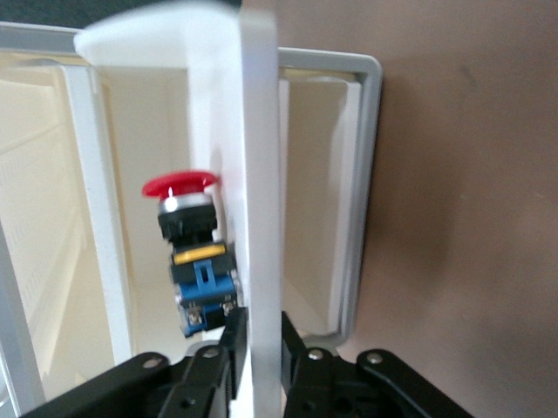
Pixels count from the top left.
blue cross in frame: false
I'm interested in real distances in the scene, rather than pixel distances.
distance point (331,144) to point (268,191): 21.0 cm
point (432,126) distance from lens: 24.1 cm
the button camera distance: 16.8 cm
